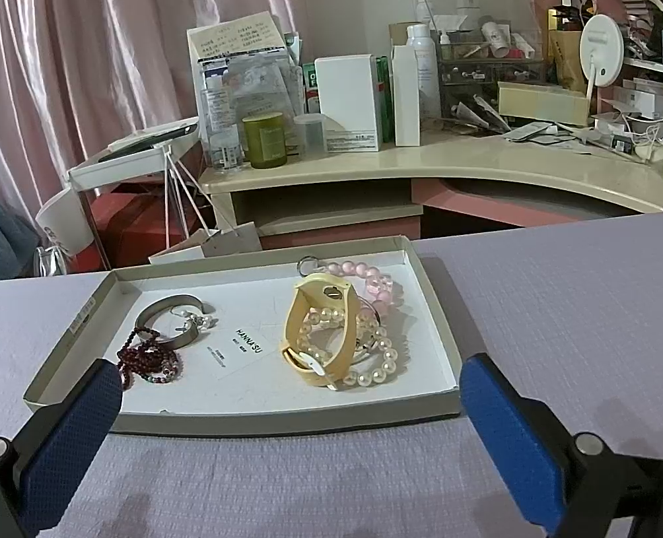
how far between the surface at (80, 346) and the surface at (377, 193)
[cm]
approximately 61 cm
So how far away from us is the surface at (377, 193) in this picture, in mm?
approximately 779 mm
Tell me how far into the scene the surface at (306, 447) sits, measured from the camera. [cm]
approximately 22 cm
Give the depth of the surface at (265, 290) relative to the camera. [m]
approximately 0.36 m
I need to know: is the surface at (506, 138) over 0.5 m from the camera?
yep
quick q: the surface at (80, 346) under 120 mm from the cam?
nope
